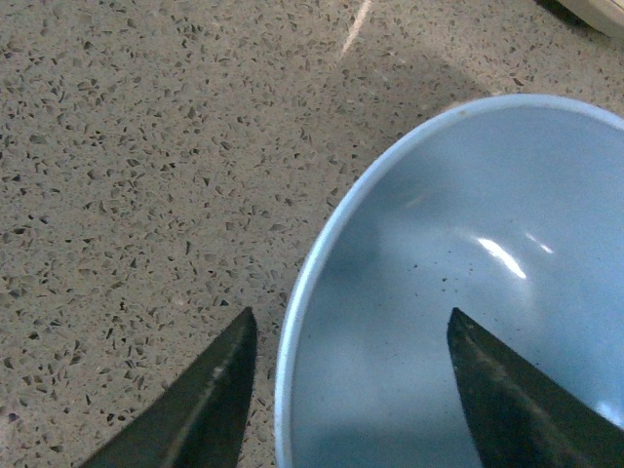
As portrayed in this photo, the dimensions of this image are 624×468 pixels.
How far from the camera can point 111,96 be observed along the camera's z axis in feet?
0.384

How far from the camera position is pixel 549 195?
11.9cm

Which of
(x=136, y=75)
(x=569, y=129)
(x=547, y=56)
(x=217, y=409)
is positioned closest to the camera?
(x=217, y=409)

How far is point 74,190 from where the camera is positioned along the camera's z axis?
0.111 m

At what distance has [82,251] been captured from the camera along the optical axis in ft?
0.362

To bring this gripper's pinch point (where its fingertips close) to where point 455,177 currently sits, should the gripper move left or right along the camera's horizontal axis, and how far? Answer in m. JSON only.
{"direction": "right", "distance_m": 0.033}

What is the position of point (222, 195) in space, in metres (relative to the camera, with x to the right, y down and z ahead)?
(-0.028, -0.014, 0.123)

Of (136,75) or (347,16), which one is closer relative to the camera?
(136,75)

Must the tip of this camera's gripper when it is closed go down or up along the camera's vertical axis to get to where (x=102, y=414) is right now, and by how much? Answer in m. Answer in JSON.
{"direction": "down", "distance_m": 0.027}

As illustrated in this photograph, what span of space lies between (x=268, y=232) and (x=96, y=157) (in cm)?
5.6

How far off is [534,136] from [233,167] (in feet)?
0.282

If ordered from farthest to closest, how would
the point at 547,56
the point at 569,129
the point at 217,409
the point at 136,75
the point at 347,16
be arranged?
the point at 547,56 → the point at 347,16 → the point at 136,75 → the point at 569,129 → the point at 217,409

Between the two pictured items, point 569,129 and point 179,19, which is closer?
point 569,129

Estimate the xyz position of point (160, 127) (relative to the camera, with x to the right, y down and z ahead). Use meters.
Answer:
(-0.047, -0.035, 0.120)

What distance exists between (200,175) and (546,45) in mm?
158

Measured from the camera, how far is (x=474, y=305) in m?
0.136

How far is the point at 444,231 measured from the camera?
0.428ft

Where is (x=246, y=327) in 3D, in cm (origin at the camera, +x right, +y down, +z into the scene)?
(-1.5, 2.0, 8.9)

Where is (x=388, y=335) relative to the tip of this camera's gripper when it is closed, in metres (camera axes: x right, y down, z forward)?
(0.016, 0.010, 0.024)

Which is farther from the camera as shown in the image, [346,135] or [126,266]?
[346,135]

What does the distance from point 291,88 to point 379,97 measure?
0.033 meters

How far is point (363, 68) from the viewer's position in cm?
14.2

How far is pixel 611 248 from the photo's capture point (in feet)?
0.398

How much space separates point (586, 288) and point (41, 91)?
0.181 metres

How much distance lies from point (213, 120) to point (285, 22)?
4.5 cm

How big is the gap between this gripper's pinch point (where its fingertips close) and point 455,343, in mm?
28

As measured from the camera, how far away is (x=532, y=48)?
16.5 cm
